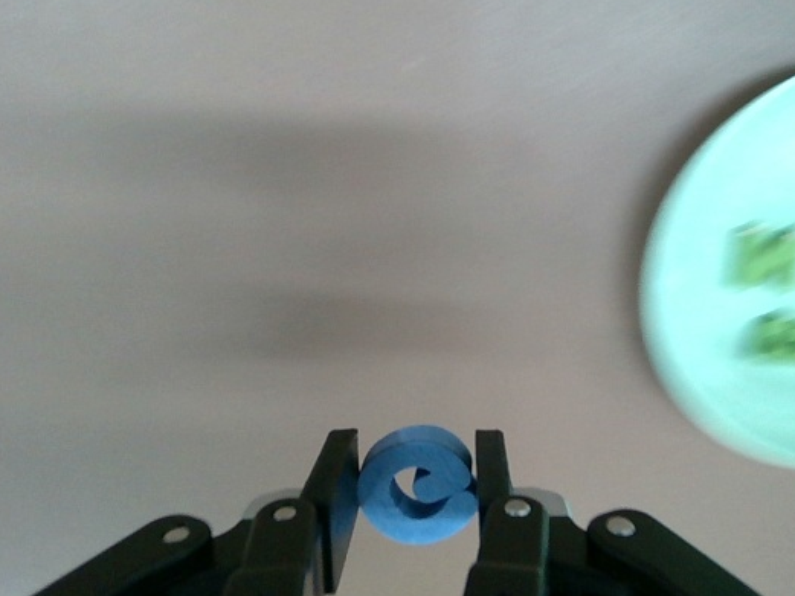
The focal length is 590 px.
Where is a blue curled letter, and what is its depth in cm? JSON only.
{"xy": [428, 517], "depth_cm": 15.0}
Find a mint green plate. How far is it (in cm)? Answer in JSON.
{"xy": [791, 278], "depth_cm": 28.4}
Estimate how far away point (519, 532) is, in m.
0.11
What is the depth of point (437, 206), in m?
0.28
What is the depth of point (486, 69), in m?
0.27
